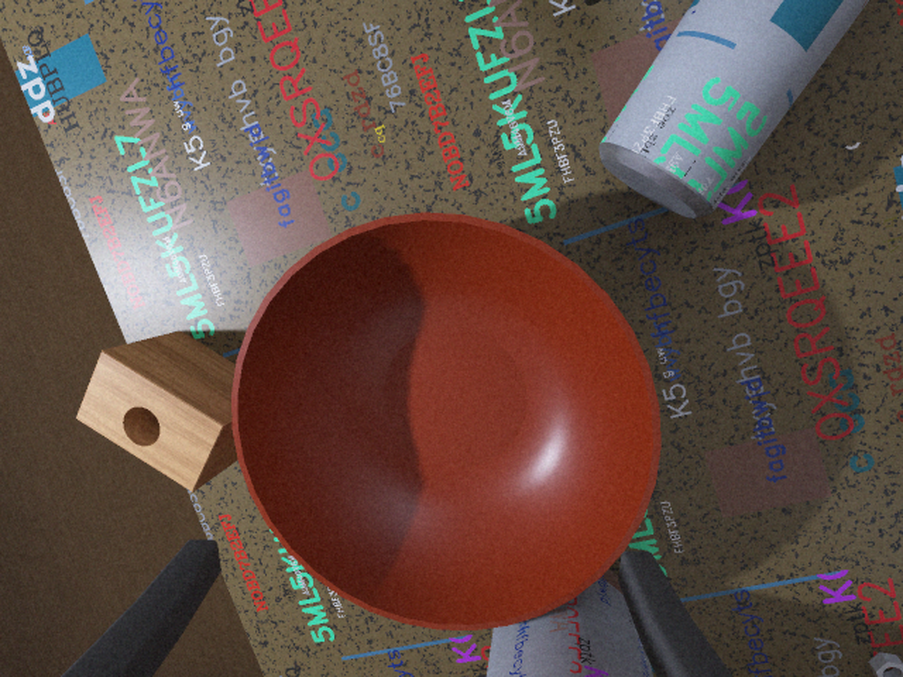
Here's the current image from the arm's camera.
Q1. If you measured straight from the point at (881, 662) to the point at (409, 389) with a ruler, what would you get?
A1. 10 inches.

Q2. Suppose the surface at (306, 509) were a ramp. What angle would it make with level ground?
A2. 63 degrees.

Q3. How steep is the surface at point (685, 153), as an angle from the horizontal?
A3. 3 degrees.

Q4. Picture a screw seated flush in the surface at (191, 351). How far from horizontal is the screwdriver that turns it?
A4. 0 degrees.

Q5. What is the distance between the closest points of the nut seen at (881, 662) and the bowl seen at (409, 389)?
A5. 6 inches.

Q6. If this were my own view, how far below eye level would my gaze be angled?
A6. 75 degrees.

